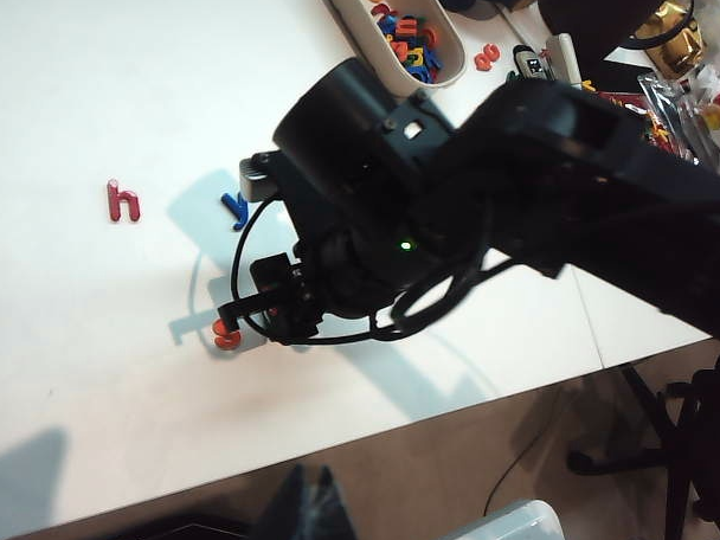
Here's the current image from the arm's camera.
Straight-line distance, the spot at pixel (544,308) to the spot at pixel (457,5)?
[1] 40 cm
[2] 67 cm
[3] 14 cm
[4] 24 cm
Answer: [1]
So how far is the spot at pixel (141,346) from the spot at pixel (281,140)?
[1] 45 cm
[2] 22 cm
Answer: [2]
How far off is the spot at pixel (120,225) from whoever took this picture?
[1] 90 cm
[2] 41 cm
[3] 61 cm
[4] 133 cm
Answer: [2]
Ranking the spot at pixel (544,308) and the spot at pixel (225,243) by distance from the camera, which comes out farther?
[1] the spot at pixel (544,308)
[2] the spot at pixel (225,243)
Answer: [1]
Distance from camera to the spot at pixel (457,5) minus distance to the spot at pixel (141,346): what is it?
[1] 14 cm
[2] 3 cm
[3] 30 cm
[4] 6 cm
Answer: [3]
